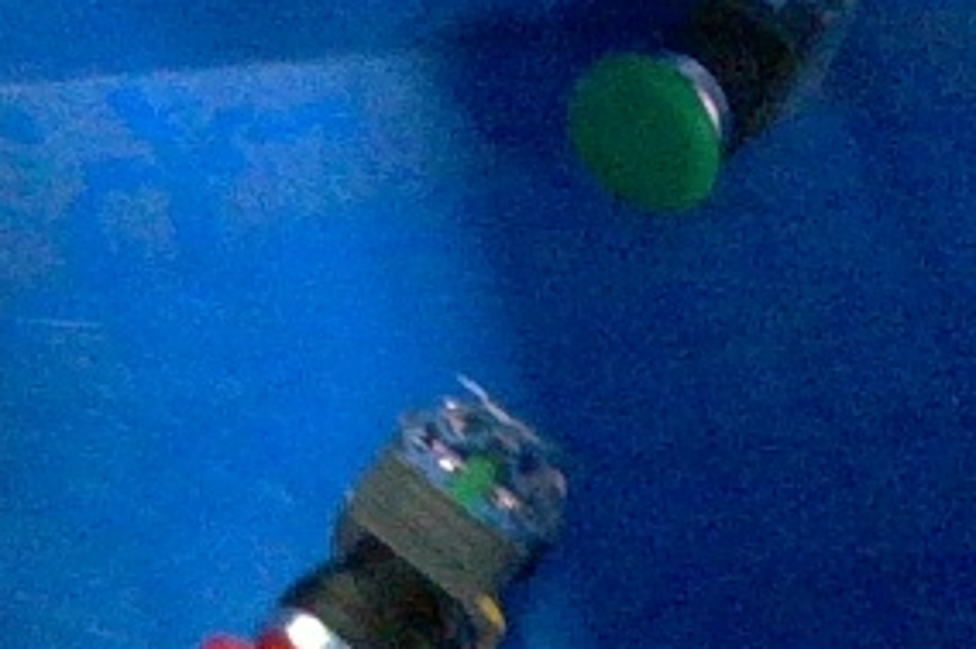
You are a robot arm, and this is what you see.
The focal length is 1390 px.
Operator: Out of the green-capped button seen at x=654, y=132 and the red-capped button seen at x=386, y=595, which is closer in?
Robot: The red-capped button.
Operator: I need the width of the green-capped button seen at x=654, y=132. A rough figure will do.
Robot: About 33 millimetres.
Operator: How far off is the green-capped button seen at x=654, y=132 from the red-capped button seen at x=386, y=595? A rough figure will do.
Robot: About 118 millimetres.
